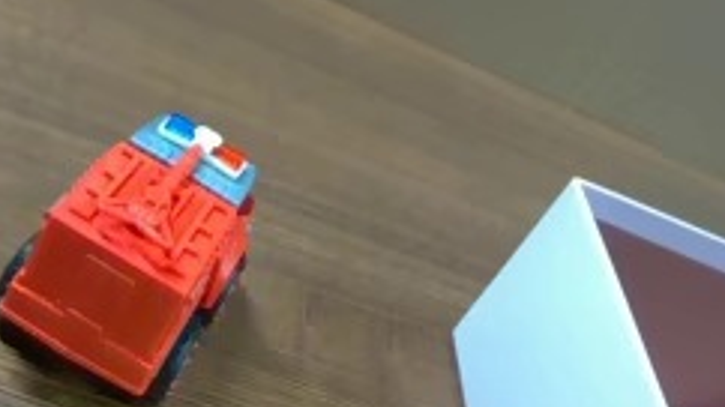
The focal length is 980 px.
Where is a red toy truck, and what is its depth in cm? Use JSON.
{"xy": [121, 276], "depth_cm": 27.0}
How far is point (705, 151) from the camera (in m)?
0.680
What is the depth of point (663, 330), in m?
0.405
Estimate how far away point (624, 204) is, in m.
0.366
